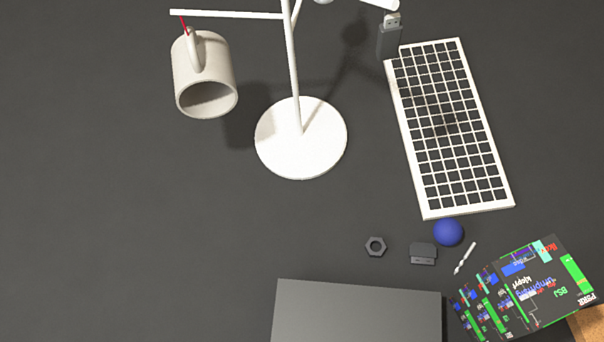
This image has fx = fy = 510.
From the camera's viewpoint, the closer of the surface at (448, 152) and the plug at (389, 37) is the plug at (389, 37).
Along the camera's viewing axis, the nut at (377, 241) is 709mm out.
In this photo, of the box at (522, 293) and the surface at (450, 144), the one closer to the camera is the box at (522, 293).
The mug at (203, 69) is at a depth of 559mm.
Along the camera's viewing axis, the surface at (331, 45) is 866mm out.
